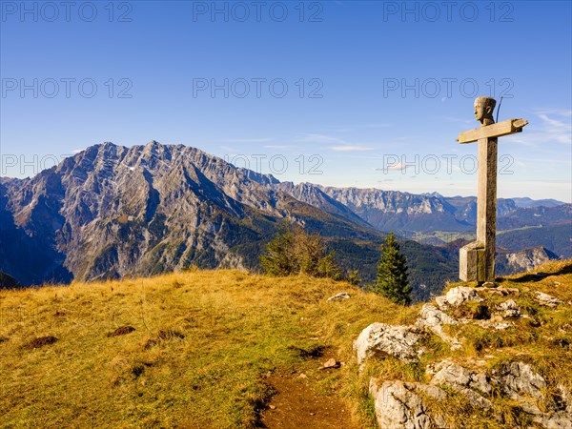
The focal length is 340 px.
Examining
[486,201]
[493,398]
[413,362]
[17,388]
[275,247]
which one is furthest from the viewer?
[275,247]

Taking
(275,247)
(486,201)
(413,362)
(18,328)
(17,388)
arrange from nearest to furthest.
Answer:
(413,362), (17,388), (486,201), (18,328), (275,247)

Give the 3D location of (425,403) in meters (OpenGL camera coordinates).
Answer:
(3.21, -4.35, -7.86)

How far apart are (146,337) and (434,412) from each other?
38.1 ft

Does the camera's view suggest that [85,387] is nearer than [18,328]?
Yes

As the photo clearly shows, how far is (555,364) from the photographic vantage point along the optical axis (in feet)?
26.8

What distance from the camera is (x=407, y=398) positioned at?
8062 millimetres

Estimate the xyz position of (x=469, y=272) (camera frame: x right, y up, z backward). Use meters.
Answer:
(7.33, -2.30, -13.64)

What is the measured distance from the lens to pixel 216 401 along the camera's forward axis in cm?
974

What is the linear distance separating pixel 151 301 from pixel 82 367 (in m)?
7.47

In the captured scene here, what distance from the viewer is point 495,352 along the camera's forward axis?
8.98 meters

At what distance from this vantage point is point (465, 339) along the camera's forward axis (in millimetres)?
9609

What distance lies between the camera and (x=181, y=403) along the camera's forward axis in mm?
9883

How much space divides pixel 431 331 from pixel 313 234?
108 feet

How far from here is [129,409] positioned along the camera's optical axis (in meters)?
9.73

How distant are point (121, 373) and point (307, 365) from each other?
640cm

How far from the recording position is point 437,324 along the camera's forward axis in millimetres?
10766

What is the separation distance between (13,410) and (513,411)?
1349 centimetres

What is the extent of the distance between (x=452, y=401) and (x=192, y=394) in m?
7.21

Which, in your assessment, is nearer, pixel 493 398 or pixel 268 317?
pixel 493 398

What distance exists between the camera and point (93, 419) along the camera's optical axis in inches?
370

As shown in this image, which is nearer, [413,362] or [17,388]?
[413,362]

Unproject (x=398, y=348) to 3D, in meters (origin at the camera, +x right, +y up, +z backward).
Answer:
(3.34, -3.99, -10.19)
